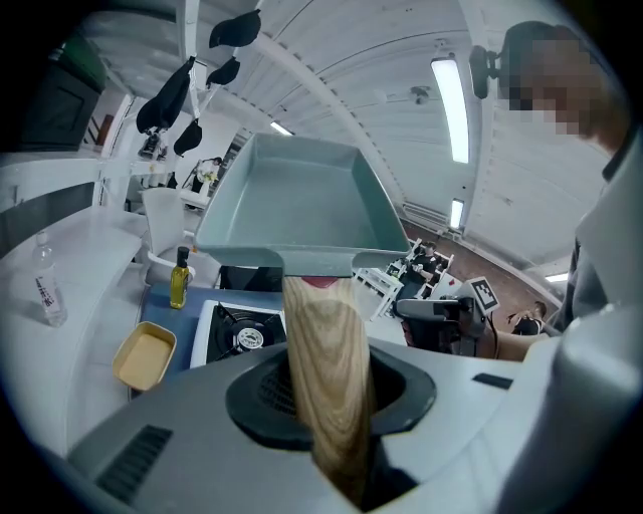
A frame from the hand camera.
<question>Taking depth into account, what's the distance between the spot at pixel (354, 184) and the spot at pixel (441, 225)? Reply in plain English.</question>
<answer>Best guess: 4612 millimetres.</answer>
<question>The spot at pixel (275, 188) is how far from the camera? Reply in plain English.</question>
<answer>Depth: 163 millimetres.</answer>
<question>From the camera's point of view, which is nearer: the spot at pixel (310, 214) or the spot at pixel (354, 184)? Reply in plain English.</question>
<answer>Closer: the spot at pixel (310, 214)</answer>
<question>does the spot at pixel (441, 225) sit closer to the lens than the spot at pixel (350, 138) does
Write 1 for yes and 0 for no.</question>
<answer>0</answer>
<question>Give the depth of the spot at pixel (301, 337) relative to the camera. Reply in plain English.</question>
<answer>That's 72 millimetres.</answer>
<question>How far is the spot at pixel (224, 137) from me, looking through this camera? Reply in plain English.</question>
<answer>3079 millimetres, roughly.</answer>
